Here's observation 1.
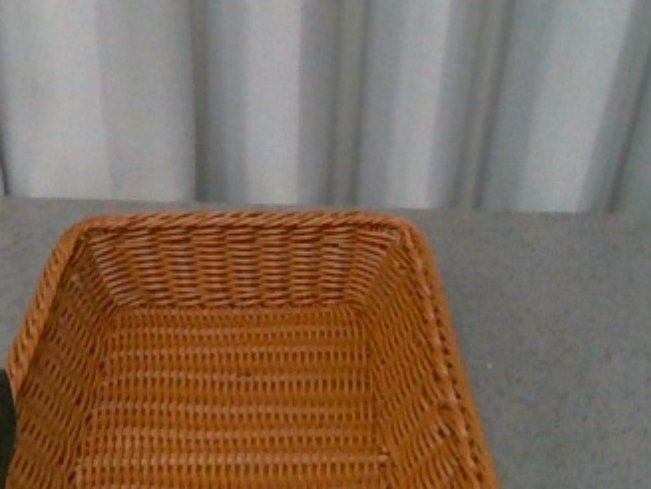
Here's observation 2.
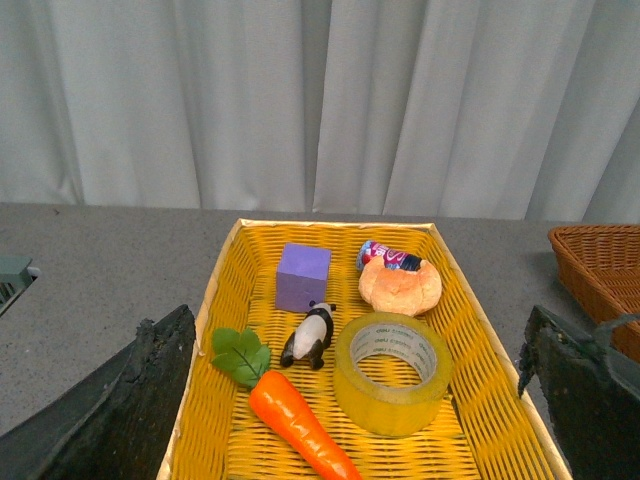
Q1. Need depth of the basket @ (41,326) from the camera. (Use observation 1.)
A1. 43.8 cm, roughly.

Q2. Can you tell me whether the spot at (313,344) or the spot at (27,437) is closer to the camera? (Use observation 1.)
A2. The nearer one is the spot at (27,437).

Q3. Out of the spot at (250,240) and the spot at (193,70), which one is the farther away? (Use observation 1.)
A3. the spot at (193,70)

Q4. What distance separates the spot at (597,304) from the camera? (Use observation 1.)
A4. 60.7 cm or so.

